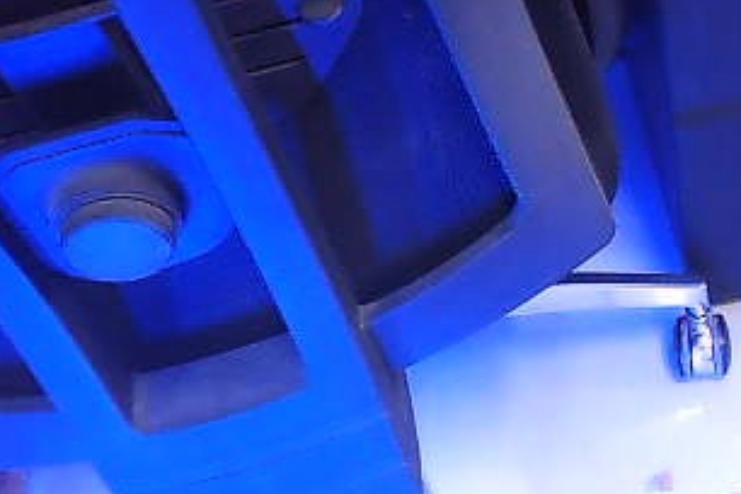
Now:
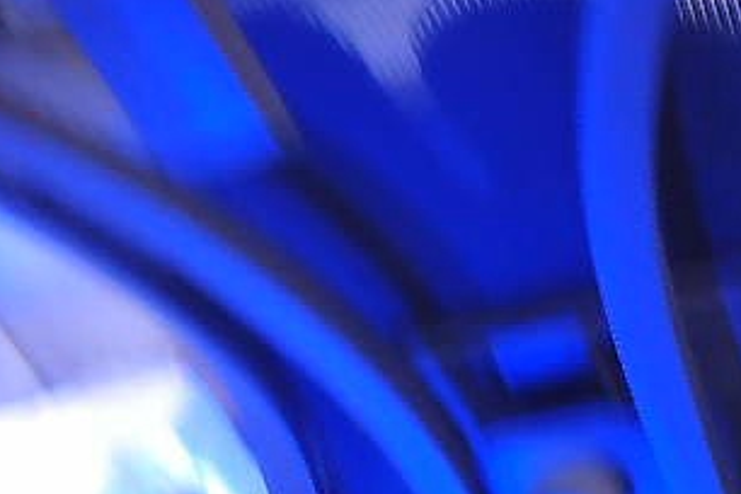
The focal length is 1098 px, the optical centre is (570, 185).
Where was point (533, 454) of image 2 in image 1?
[56, 166]
